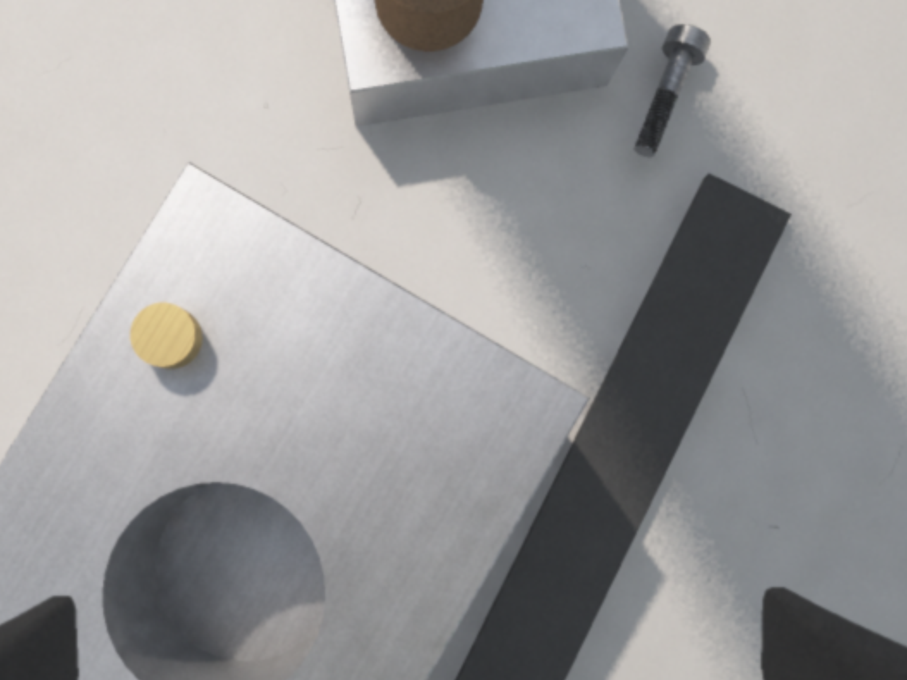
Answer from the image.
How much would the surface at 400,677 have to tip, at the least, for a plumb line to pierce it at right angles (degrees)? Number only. 0
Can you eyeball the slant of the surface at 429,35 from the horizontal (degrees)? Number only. 90
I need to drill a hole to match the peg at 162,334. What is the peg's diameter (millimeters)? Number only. 12
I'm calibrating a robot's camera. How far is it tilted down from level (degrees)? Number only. 83
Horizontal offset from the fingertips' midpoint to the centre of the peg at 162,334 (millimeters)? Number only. 69
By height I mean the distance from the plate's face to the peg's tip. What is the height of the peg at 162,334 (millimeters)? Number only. 7
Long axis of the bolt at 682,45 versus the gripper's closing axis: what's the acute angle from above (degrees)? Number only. 67
